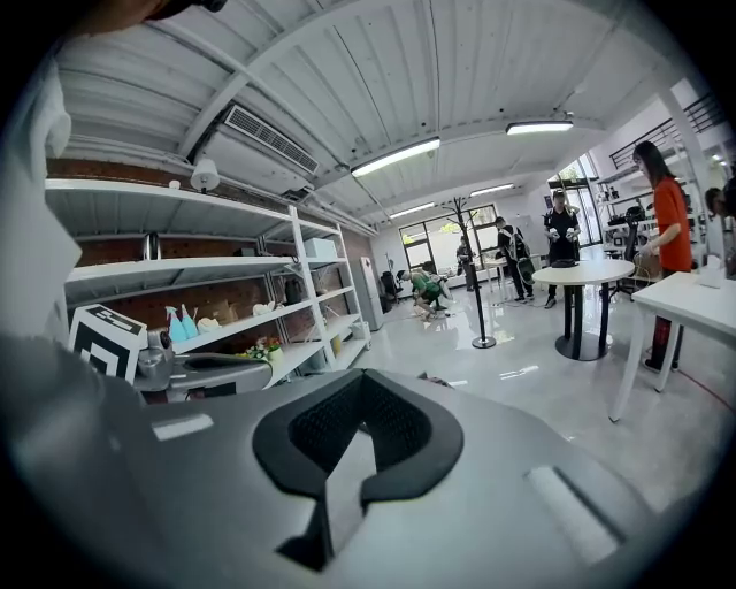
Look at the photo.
- Which has the lower depth value, the spot at pixel (x=401, y=289) or the spot at pixel (x=368, y=289)?
A. the spot at pixel (x=368, y=289) B. the spot at pixel (x=401, y=289)
- A
- Which has the lower depth value, the spot at pixel (x=280, y=296) or the spot at pixel (x=526, y=297)?
A. the spot at pixel (x=526, y=297) B. the spot at pixel (x=280, y=296)
- B
- Which has the lower depth value, the spot at pixel (x=415, y=197) or the spot at pixel (x=244, y=229)?
A. the spot at pixel (x=415, y=197) B. the spot at pixel (x=244, y=229)
- B
- The spot at pixel (x=420, y=205) — depth?
A. 2.2 m B. 3.9 m
- B
- how far the spot at pixel (x=244, y=229) from the spot at pixel (x=368, y=289)
A. 2.2 m B. 1.5 m C. 1.0 m D. 0.7 m
- A
